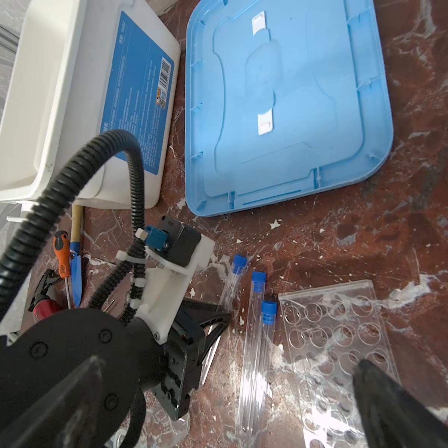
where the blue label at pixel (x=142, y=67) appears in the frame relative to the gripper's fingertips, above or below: above
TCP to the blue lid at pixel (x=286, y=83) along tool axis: 27.5 cm
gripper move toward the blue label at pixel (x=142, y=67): left by 11.3 cm, then up by 11.5 cm, then forward by 36.3 cm
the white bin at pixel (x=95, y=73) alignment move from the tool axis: left by 15.2 cm, then up by 10.4 cm
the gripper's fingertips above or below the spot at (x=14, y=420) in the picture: above
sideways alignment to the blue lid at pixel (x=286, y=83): right by 7.8 cm
